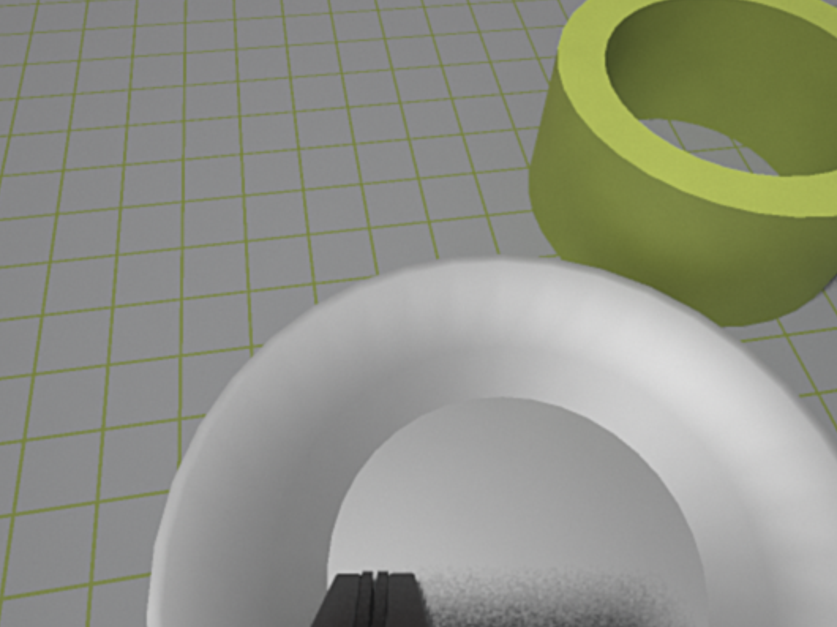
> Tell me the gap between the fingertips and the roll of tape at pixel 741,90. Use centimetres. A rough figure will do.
Roughly 20 centimetres.
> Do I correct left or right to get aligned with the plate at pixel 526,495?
Hmm, right.
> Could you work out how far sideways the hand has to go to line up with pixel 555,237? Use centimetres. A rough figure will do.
Around 5 centimetres to the right.
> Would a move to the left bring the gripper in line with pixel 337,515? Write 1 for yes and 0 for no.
1
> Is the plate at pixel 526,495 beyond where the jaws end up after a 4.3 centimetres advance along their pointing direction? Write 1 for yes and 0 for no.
0
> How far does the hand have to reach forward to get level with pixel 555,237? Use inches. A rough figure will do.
Approximately 3 inches.
